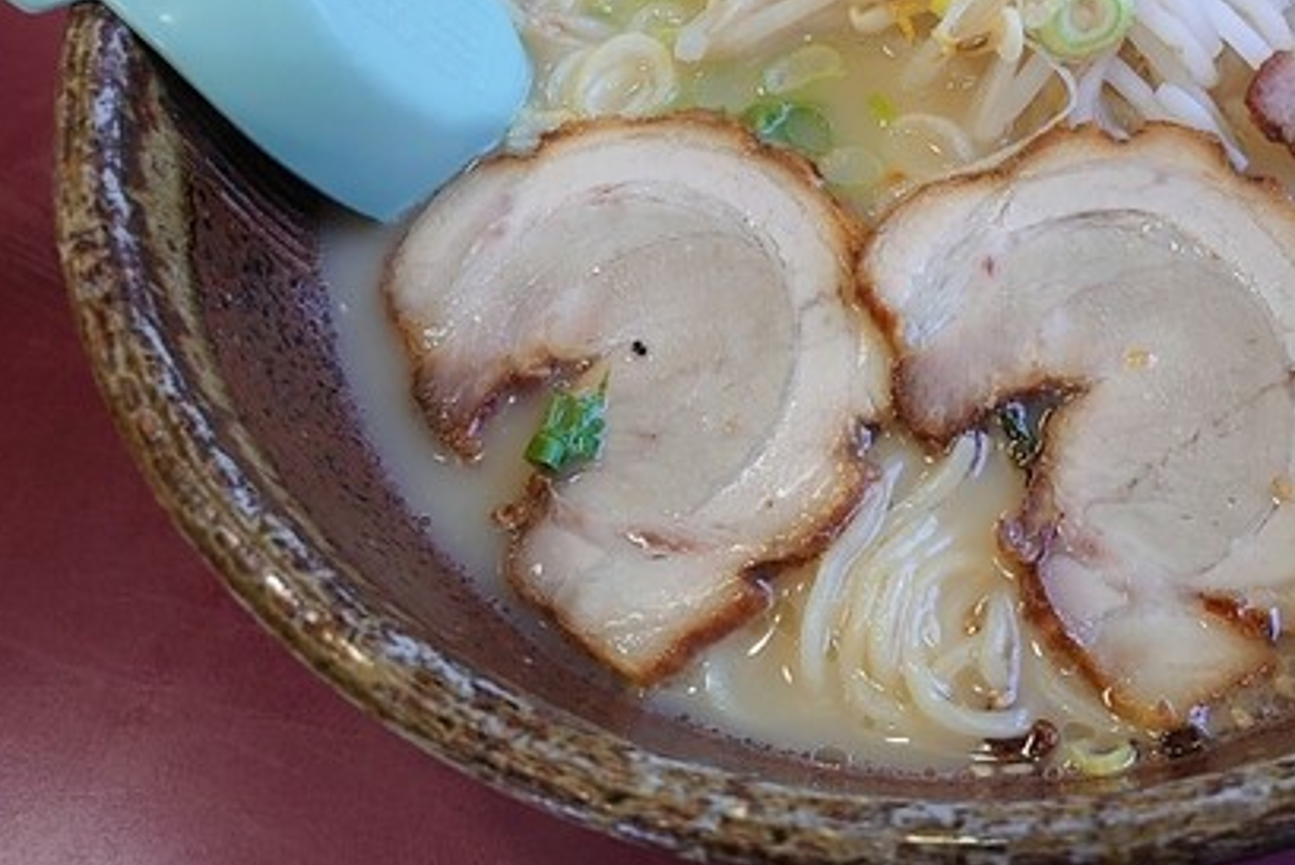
The depth at the chashu pork slice near column 1147, row 394 is 29.2cm.
